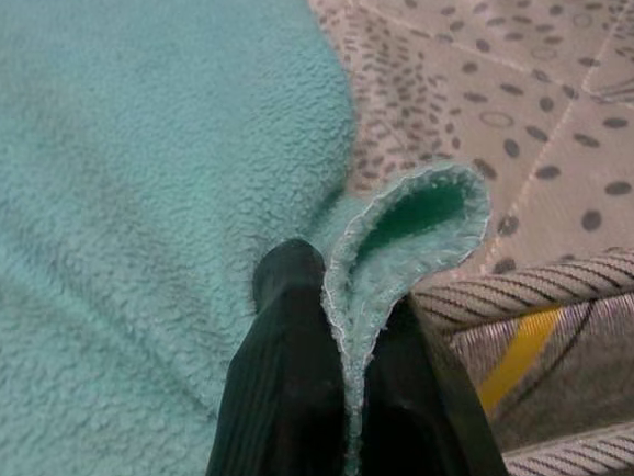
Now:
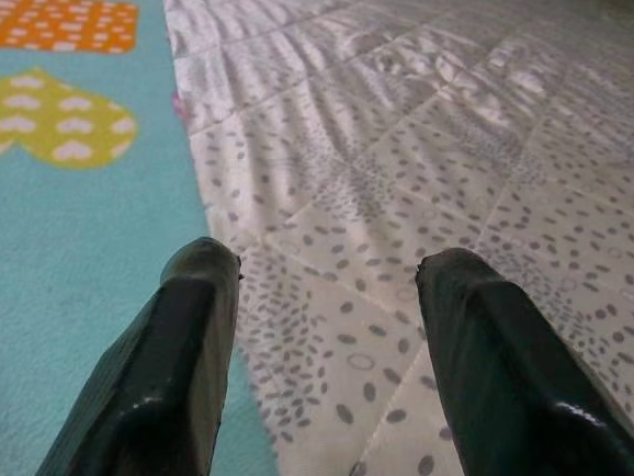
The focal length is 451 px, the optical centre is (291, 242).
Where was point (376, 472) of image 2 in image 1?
[531, 226]
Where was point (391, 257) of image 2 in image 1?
[517, 16]
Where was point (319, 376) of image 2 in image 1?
[448, 132]
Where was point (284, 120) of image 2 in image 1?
out of view
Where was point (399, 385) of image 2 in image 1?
[547, 143]
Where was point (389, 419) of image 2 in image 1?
[539, 176]
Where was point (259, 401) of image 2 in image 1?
[380, 156]
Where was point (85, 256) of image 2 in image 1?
[151, 22]
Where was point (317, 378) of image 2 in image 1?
[445, 135]
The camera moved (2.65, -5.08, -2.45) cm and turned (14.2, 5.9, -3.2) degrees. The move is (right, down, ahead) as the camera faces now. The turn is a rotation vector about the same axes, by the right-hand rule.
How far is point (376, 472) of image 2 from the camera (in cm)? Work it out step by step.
In image 1: (531, 226)
Lens distortion: small
With the camera's turn undone = (531, 226) rotated by (-14.2, -5.9, 3.2) degrees = (477, 349)
Parallax in y = 349 − 472 = -123 px
Pixels from centre = 349 − 242 = 107 px
Depth = (focal length × move down − pixels from centre × move ahead) / parallax = (451 × (-5.08) − 107 × (-2.45)) / (-123) = (-2291.08 − (-262.15)) / (-123) = -2028.93 / (-123) = 16.5 cm
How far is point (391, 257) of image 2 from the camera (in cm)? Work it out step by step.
In image 1: (517, 16)
Lens distortion: small
With the camera's turn undone = (517, 16) rotated by (-14.2, -5.9, 3.2) degrees = (454, 159)
Parallax in y = 159 − 257 = -98 px
Pixels from centre = 159 − 242 = -83 px
Depth = (focal length × move down − pixels from centre × move ahead) / parallax = (451 × (-5.08) − (-83) × (-2.45)) / (-98) = (-2291.08 − 203.35) / (-98) = -2494.43 / (-98) = 25.5 cm
